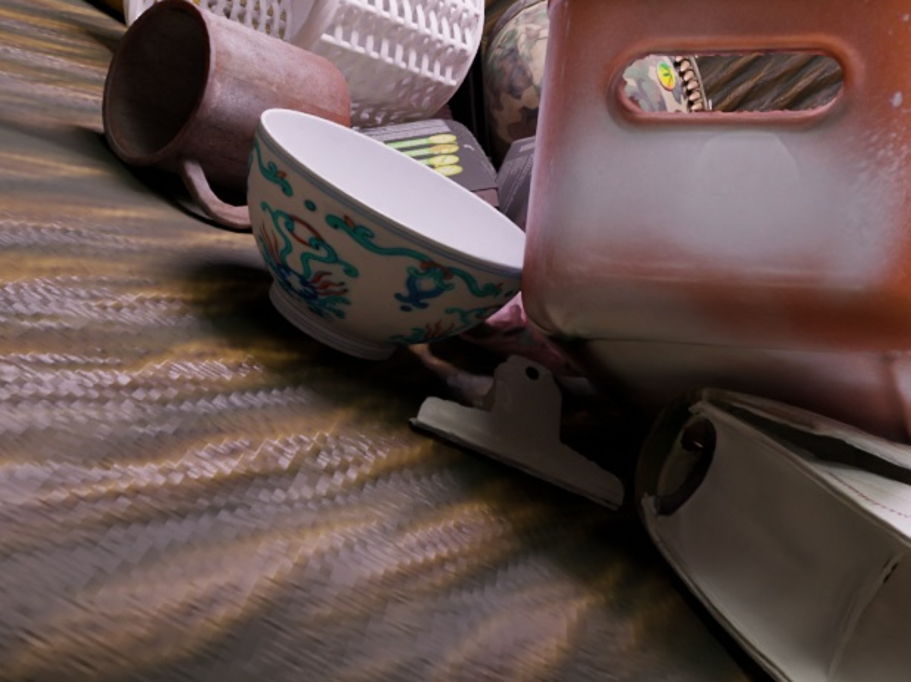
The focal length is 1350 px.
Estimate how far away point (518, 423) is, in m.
0.569
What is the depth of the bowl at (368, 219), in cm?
62.2
